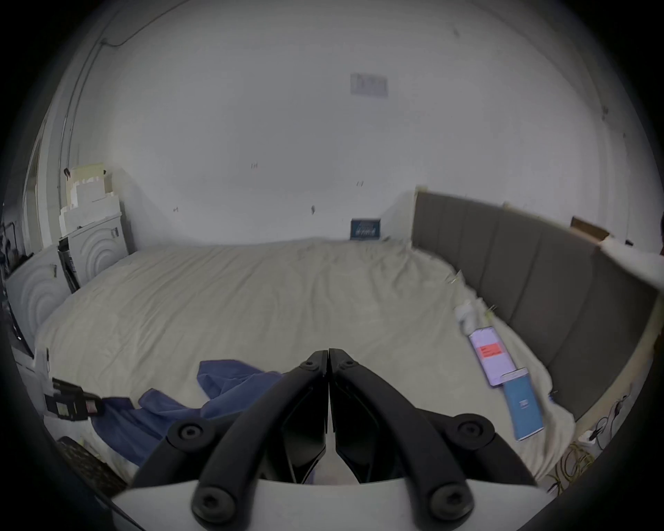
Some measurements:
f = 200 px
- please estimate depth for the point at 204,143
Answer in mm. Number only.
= 889
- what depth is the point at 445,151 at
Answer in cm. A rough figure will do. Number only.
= 95
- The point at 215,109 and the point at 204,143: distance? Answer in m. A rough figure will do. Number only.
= 0.23
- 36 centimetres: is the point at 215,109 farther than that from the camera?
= Yes.
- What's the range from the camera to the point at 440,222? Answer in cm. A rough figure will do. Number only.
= 73
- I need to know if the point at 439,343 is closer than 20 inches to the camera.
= Yes.
